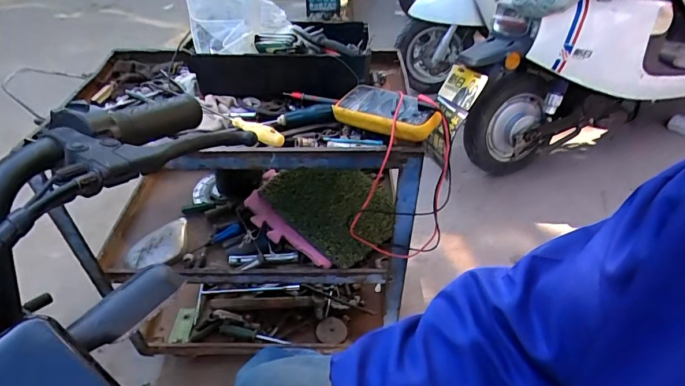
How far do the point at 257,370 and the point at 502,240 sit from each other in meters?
1.099

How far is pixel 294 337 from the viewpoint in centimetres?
108.6

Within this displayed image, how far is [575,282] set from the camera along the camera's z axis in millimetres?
333

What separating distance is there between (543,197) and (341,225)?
99.8 cm

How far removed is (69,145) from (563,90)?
146.8 cm

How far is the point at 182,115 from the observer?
413mm

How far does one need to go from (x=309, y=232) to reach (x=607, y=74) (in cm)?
115.6

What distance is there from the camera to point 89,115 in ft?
1.045

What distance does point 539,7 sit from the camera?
1.249 m

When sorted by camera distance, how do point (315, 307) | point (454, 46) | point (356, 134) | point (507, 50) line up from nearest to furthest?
point (356, 134), point (315, 307), point (507, 50), point (454, 46)

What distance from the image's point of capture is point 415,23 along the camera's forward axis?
6.509 ft

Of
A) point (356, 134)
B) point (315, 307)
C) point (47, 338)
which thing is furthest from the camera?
point (315, 307)

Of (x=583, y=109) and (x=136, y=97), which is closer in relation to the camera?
(x=136, y=97)

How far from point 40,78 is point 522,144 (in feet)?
4.561

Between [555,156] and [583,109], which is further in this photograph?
[555,156]

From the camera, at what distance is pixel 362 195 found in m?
0.958

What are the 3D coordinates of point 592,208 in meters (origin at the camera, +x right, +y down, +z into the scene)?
(0.905, 0.055, 1.525)

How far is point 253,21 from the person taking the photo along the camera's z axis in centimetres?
78.0

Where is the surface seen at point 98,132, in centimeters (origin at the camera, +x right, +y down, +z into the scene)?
(-18.6, -4.6, 32.2)

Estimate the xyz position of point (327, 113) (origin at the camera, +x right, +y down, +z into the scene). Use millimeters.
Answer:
(-27, -138, 733)

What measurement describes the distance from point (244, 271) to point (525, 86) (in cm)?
116.9

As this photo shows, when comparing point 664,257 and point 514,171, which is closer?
point 664,257

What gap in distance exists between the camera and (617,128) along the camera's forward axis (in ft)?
5.593
